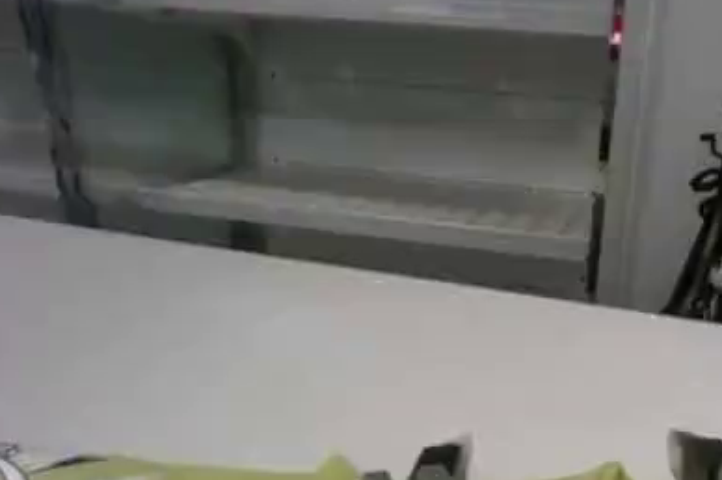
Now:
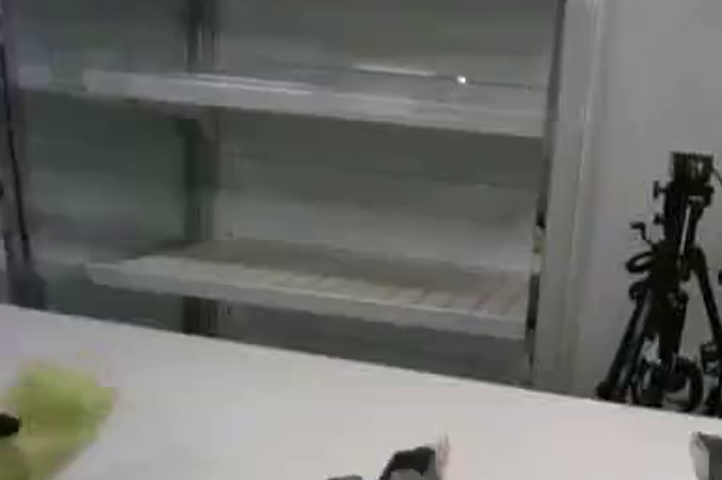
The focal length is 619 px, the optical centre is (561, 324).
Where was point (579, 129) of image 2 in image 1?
[640, 33]
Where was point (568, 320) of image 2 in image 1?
[627, 245]
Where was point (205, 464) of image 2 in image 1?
[258, 384]
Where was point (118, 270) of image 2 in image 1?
[166, 195]
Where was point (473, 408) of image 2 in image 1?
[545, 327]
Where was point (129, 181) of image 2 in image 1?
[172, 102]
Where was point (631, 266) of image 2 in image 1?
[697, 185]
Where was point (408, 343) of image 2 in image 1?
[460, 269]
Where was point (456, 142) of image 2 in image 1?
[507, 51]
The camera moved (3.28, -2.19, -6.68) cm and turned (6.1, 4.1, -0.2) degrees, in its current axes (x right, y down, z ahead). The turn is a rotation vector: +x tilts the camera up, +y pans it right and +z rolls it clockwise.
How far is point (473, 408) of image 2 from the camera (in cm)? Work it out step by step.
Match in image 1: (545, 327)
Lens distortion: small
Without the rotation = (545, 327) rotated by (-6.1, -4.1, 0.2) degrees = (500, 393)
Parallax in x = 500 - 473 = 27 px
Pixels from centre = 500 - 561 = -61 px
Depth = (focal length × move right - pixels from centre × move ahead) / parallax = (619 × 3.28 - (-61) × (-6.68)) / 27 = (2030.32 - 407.48) / 27 = 1622.84 / 27 = 60.1 cm
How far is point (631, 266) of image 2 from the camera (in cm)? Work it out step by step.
Match in image 1: (697, 185)
Lens distortion: small
Without the rotation = (697, 185) rotated by (-6.1, -4.1, 0.2) degrees = (650, 255)
Parallax in x = 650 - 631 = 19 px
Pixels from centre = 650 - 561 = 89 px
Depth = (focal length × move right - pixels from centre × move ahead) / parallax = (619 × 3.28 - 89 × (-6.68)) / 19 = (2030.32 - (-594.52)) / 19 = 2624.84 / 19 = 138.1 cm
